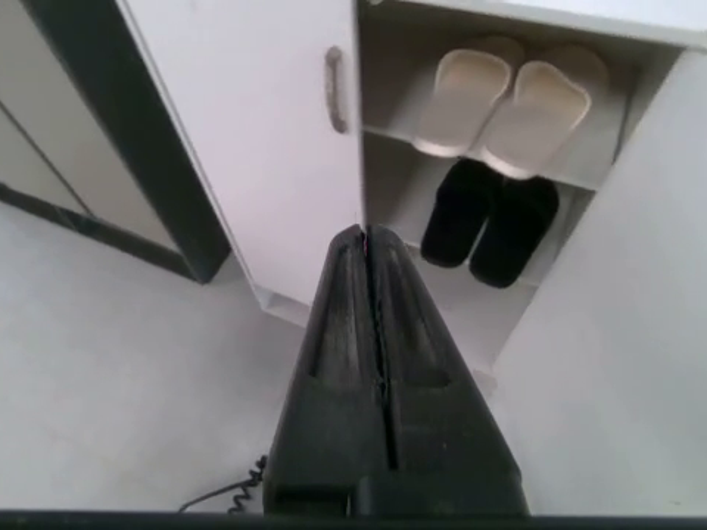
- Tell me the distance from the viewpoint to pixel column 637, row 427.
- 19.4 in
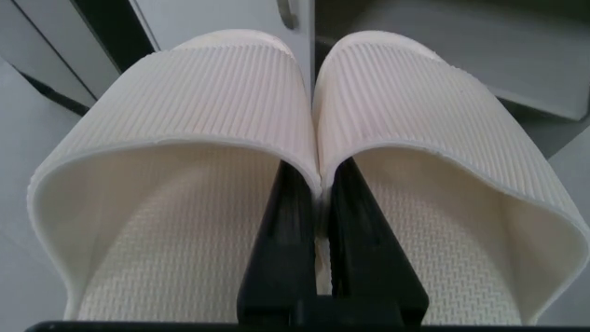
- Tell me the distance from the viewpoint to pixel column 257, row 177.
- 5.9 in
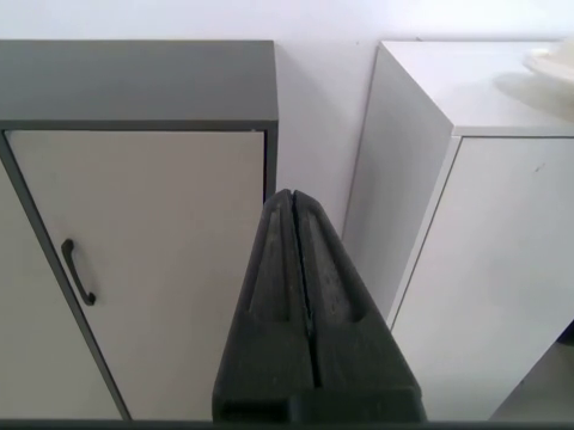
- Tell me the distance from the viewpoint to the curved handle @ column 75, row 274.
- 19.5 in
